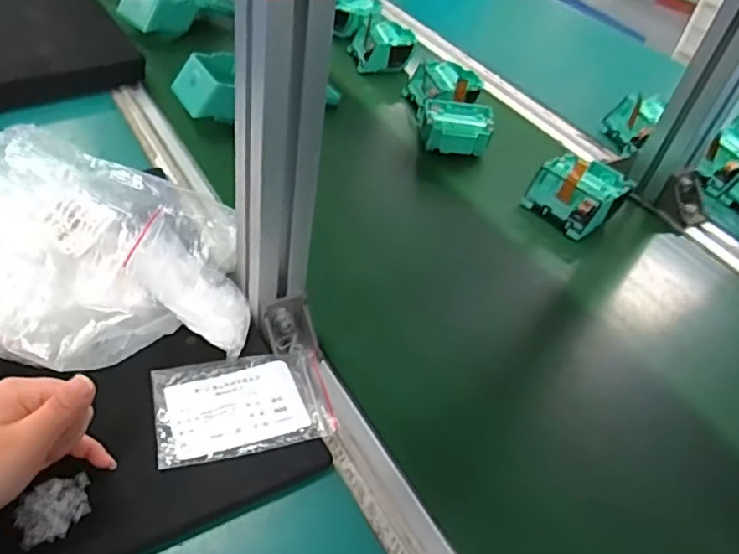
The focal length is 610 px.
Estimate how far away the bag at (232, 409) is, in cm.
43.0
